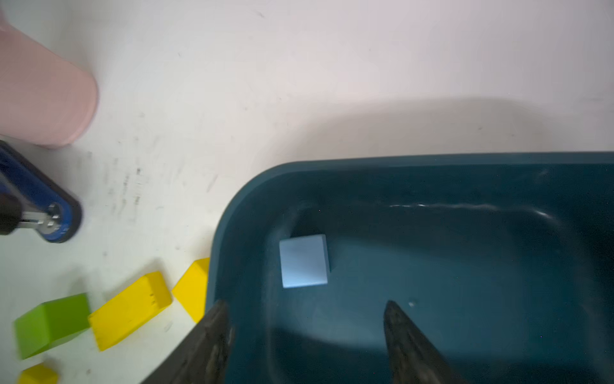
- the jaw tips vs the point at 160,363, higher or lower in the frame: higher
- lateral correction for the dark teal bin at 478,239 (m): right: 0.123
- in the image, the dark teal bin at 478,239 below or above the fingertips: above
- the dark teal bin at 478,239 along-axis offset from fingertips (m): 0.064
